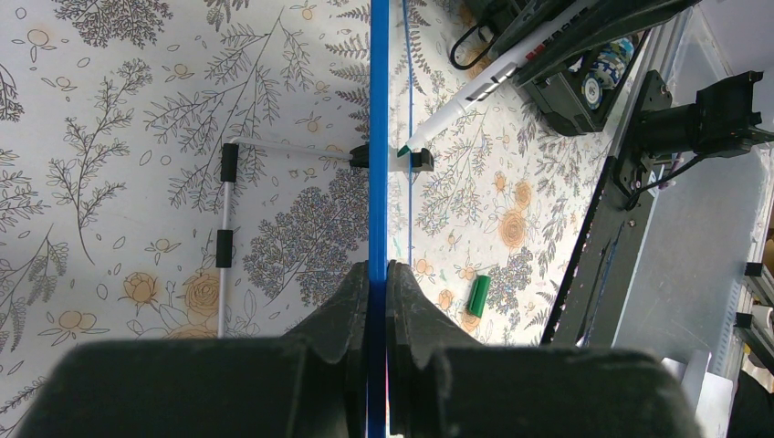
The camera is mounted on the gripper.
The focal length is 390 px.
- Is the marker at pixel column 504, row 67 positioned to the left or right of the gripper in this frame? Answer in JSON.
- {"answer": "right"}
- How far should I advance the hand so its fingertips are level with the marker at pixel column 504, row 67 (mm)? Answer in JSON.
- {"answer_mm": 74}
